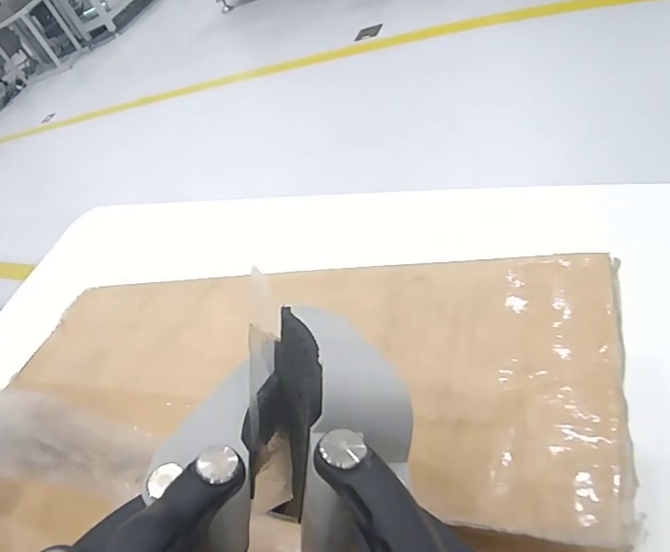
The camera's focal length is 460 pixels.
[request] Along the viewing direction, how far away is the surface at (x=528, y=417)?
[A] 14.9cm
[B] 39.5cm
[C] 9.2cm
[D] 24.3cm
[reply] A
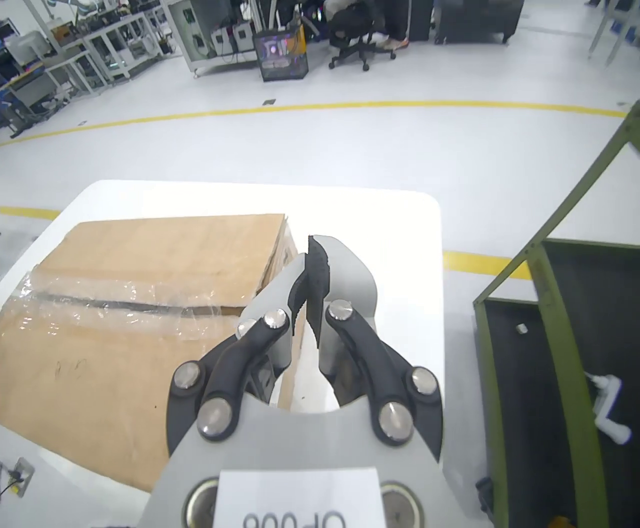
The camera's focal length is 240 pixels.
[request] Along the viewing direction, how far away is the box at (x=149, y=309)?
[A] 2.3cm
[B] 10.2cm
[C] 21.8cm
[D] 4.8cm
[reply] C
